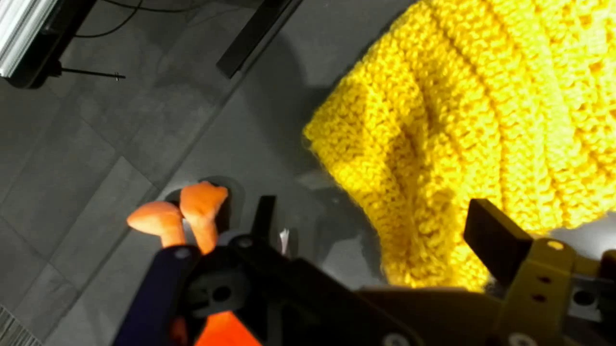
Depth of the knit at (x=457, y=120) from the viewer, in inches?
7.5
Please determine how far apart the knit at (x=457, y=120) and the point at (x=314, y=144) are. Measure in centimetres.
8.7
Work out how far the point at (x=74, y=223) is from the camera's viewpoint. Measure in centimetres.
135.1
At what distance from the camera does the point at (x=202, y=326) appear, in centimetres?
11.1
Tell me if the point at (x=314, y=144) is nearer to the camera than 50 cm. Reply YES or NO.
YES
